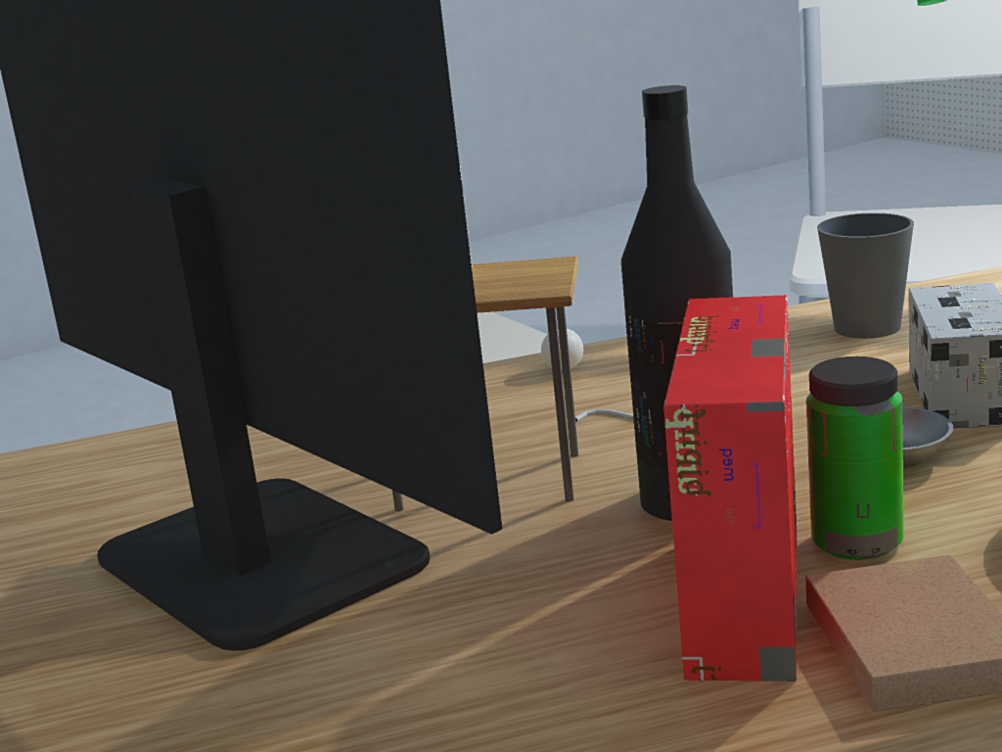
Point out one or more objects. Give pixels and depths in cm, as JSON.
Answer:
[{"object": "box", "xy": [734, 490], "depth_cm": 79.2}]

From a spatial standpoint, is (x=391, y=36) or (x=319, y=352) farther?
(x=319, y=352)

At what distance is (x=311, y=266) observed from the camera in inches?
33.66

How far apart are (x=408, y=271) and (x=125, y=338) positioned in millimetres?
412

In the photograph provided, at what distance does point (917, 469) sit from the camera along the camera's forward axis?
1.074 meters

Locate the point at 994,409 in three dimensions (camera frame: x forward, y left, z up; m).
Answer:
(1.127, -0.384, -0.026)

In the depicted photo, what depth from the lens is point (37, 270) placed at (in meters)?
3.844

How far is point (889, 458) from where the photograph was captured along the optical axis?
928 mm

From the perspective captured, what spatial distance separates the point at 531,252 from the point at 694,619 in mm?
3527

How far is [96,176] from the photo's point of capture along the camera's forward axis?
1063mm

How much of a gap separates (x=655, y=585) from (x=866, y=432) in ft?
0.553

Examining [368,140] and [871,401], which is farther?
[871,401]

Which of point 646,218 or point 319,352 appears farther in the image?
point 646,218

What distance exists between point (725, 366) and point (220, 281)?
1.116 feet

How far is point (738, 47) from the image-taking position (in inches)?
191.37

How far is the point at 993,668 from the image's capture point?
0.788m

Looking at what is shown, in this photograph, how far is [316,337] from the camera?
2.873 feet

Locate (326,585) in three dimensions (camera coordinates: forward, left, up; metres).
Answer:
(0.979, 0.118, -0.141)
